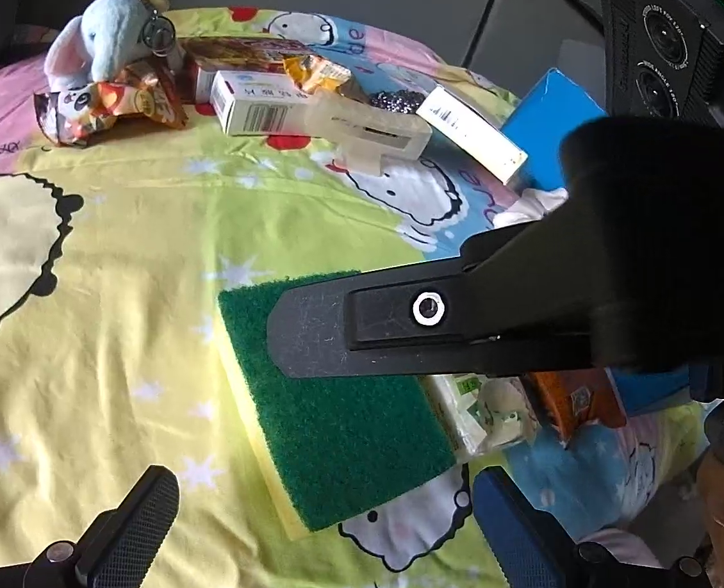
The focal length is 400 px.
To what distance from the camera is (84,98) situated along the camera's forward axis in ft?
0.607

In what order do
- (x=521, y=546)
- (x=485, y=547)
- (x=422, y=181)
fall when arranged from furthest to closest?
(x=422, y=181) → (x=485, y=547) → (x=521, y=546)

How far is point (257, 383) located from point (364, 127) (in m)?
0.199

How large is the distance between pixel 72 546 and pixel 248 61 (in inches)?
12.41

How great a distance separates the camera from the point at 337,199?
0.794 ft

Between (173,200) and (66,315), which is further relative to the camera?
(173,200)

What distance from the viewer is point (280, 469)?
110mm

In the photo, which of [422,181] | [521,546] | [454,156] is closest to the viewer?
[521,546]

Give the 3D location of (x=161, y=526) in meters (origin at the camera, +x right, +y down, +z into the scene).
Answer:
(-0.053, 0.060, 0.082)

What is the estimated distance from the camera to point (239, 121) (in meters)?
0.242

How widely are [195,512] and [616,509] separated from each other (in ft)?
0.833

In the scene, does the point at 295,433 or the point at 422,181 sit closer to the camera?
the point at 295,433

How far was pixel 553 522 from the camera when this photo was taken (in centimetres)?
7.5

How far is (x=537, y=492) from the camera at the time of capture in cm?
17.0

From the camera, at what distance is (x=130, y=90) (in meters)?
0.202

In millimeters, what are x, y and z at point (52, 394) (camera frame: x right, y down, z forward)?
(-118, 33, 114)

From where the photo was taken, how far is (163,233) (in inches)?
7.04

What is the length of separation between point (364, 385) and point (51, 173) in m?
0.218

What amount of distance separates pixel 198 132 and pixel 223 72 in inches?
2.25

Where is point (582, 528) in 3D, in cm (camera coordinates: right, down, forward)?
(12.8, 12.3, 16.7)

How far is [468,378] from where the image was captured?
15.9 centimetres

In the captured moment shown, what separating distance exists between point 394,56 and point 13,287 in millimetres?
577

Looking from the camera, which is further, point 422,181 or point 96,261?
point 422,181
